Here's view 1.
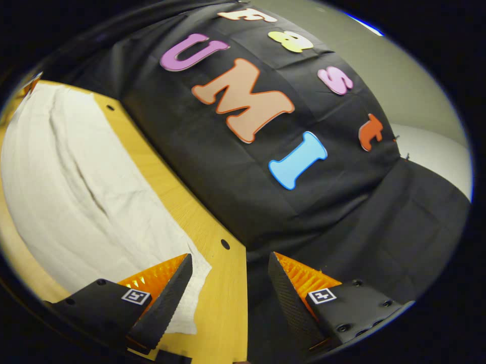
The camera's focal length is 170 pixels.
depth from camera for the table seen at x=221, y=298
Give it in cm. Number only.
32.4
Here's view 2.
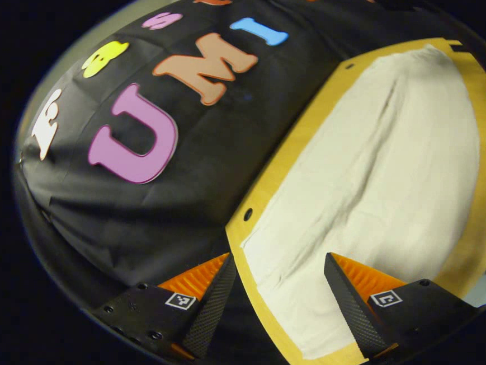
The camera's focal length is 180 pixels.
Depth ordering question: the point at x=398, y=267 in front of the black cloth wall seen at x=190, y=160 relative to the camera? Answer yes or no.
Yes
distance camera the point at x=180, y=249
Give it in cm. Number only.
60.5
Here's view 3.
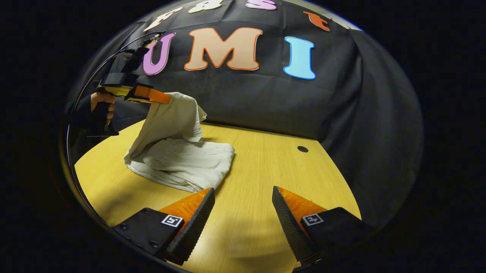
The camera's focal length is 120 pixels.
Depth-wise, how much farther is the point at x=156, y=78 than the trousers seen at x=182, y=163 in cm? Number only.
19.5
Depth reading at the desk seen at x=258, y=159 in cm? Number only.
40.5
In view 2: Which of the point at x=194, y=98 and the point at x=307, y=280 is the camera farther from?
point at x=194, y=98
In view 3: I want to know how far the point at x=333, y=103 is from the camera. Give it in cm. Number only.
45.2
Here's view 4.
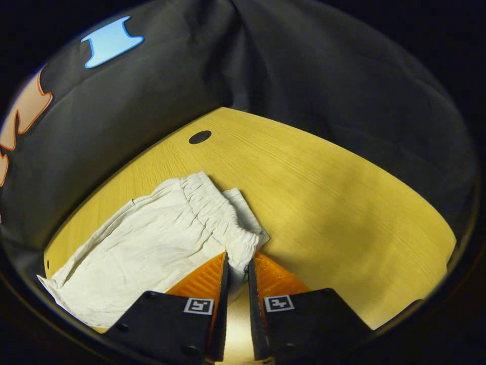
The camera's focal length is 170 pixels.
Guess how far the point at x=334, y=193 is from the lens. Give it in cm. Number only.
17.3
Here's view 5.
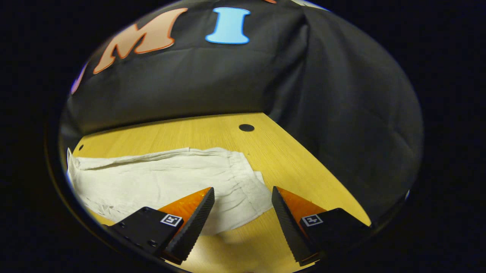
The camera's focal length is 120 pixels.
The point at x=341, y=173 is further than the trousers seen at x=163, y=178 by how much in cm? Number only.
28.9
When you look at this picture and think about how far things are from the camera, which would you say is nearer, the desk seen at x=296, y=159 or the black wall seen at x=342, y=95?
desk
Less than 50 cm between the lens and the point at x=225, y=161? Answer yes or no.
Yes
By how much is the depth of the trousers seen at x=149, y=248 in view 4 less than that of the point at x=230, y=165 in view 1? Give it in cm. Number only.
49.5
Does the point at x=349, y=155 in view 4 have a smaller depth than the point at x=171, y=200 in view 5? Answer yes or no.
No
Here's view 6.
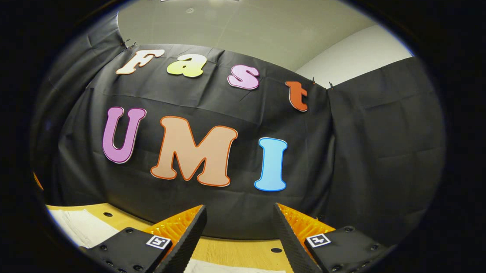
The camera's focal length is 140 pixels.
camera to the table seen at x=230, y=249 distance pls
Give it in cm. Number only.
41.3
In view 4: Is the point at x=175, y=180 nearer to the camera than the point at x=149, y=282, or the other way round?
point at x=149, y=282
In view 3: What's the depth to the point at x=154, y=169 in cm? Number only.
25.1
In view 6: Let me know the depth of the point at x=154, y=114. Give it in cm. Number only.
51.1
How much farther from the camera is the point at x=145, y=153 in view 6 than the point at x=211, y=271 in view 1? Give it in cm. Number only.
7.1
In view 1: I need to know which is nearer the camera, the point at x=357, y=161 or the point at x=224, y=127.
point at x=224, y=127
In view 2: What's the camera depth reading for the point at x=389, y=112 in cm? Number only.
29.0
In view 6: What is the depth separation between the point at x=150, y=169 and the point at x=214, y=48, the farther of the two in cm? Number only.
25.0
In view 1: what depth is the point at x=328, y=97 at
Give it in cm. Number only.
57.7
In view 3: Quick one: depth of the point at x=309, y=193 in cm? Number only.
27.0
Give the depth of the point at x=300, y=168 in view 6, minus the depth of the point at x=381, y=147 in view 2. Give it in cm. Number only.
39.9
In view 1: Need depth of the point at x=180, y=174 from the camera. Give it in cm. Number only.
68.3
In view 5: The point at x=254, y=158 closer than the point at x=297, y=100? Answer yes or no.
Yes
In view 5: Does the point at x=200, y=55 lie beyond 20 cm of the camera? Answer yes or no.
Yes
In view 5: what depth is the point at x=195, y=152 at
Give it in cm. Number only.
24.9
